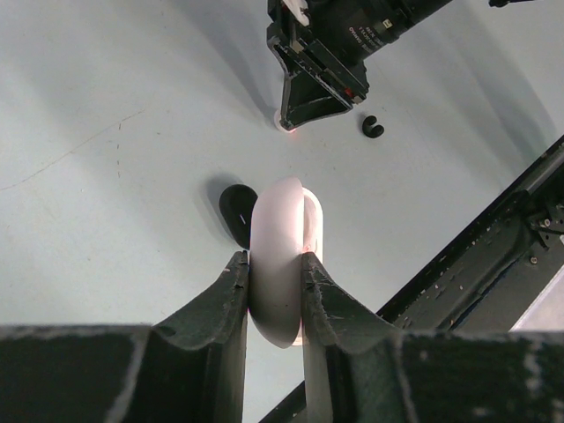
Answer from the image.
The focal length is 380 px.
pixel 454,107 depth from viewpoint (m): 0.510
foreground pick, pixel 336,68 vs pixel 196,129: pixel 336,68
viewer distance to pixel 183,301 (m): 0.352
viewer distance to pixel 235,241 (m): 0.378
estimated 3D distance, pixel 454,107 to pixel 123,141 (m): 0.418
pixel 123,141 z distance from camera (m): 0.354
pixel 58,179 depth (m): 0.330
